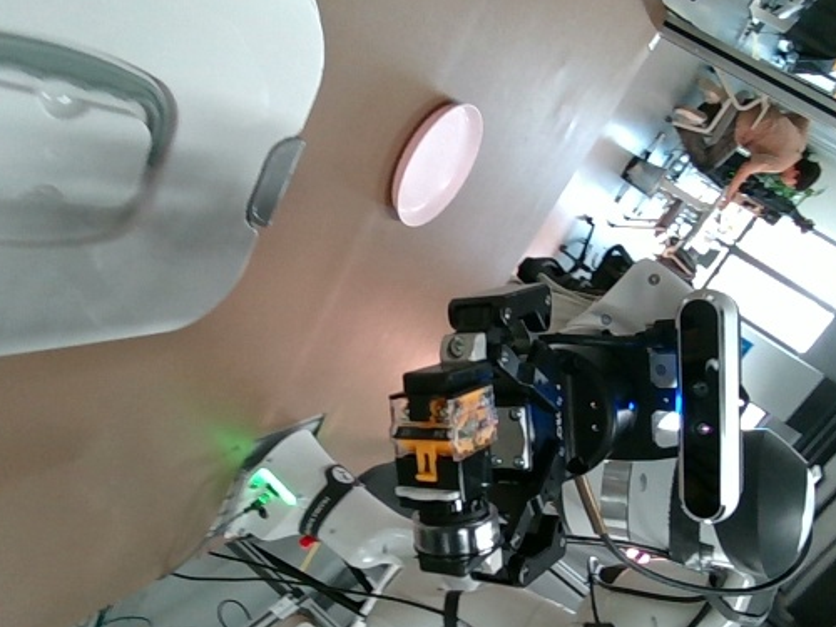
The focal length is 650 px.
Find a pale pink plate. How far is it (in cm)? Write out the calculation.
Position in the image: (437, 159)
Opposite edges: (403, 222), (468, 104)
Size in pixels = sqrt((468 - 403)^2 + (222 - 104)^2) = 135 px
Physical size: about 18.2 cm
Distance = focal length * physical size / size in pixels = 650 * 18.2 / 135 = 87.6 cm
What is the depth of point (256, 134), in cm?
40.2
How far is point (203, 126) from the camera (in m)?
0.365
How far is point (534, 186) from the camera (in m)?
1.343
